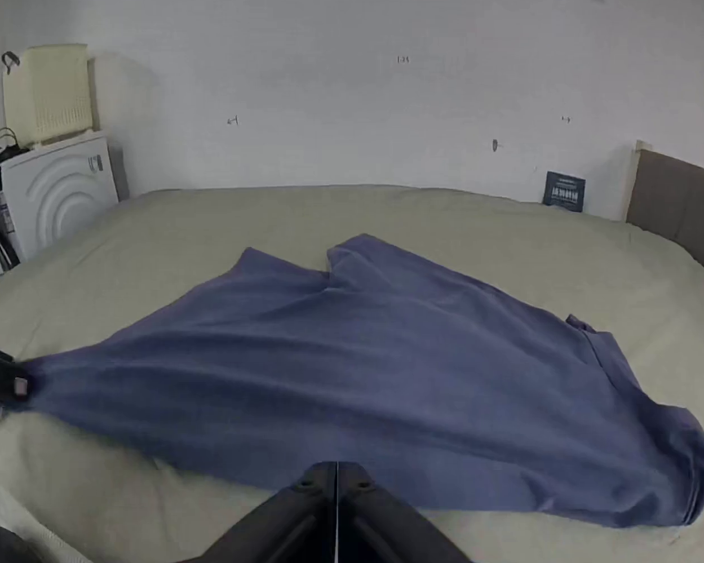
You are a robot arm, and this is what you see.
quick check: pixel 161,282 or pixel 207,344 closer to cam?

pixel 207,344

Is pixel 541,362 nearer to the point the photo was taken from than pixel 481,289? Reply YES or NO.

YES

What's the camera depth reading for pixel 248,309? Roughly is fine.

approx. 359 mm

In three-dimensional space, how far apart are pixel 161,282 and pixel 248,309? Roughly is fine.

approx. 196 mm

Which of pixel 102,360 or pixel 596,200 is the shorter distance from the camera?

pixel 102,360

